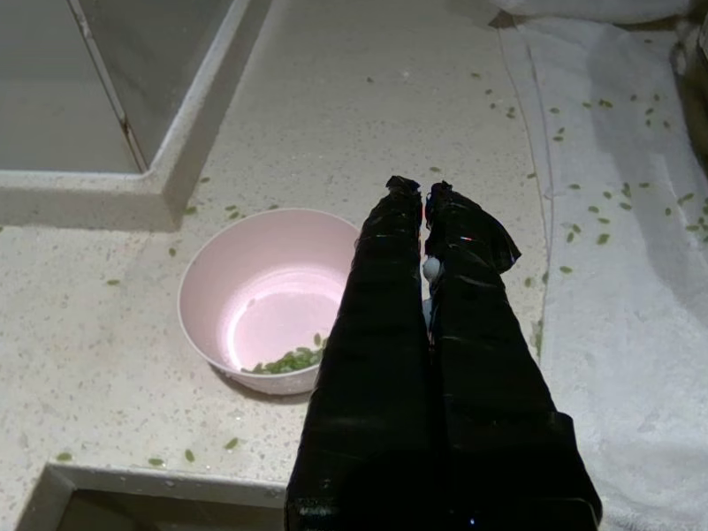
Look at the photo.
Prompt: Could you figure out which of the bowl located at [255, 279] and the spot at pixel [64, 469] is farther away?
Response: bowl located at [255, 279]

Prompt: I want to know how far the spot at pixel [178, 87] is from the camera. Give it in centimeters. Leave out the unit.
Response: 45.9

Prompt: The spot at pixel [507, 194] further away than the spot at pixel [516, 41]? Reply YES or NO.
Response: NO

